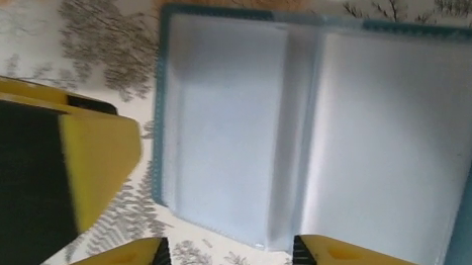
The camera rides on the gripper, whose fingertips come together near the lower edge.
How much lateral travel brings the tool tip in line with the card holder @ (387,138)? About 56 mm right, I think.
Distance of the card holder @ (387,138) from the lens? That's 139 mm.
